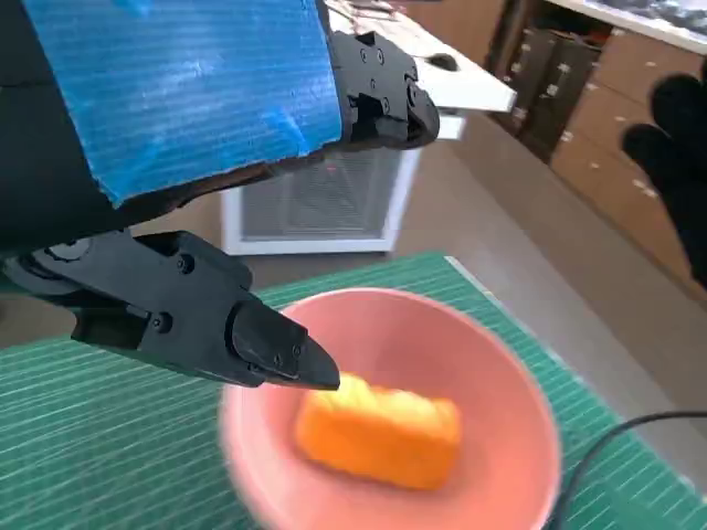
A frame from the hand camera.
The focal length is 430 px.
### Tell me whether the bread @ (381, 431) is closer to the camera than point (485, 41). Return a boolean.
true

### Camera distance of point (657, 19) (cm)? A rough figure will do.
approx. 215 centimeters

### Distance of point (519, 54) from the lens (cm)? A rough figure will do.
approx. 297 centimeters

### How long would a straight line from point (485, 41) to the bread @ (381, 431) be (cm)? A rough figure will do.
approx. 352 centimeters

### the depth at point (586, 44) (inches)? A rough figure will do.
approx. 98 inches

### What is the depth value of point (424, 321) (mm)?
approx. 334 millimeters

